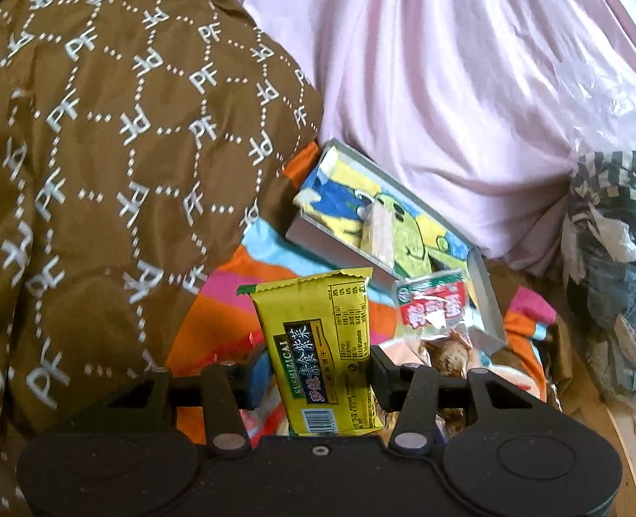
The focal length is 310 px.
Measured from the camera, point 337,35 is 0.392 m away.
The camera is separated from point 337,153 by 0.498 m.
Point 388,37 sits 0.417 m from the camera.
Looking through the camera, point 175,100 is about 0.250 m away.
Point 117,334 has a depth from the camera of 0.162 m.
